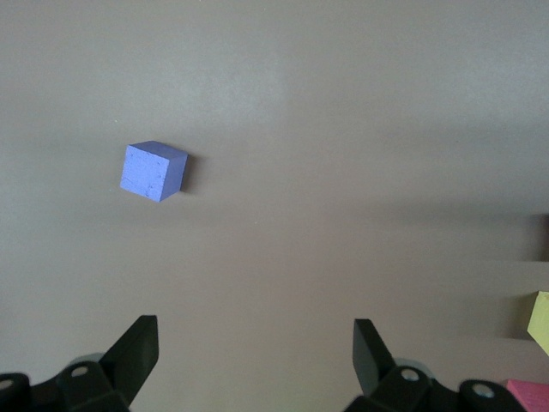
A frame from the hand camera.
Query: If the purple block seen at column 153, row 171 shifted slightly left in the frame, would the horizontal distance between the purple block seen at column 153, row 171 and the pink block seen at column 533, row 395 shrink?
Result: No.
Query: Viewed from the camera, which direction does the pink block seen at column 533, row 395 move if it trades places with the purple block seen at column 153, row 171: left or right?
Result: Left.
Query: Once the picture is rotated 180 degrees, which would have the larger top-origin y pixel value, the pink block seen at column 533, row 395 or the purple block seen at column 153, row 171?
Result: The purple block.
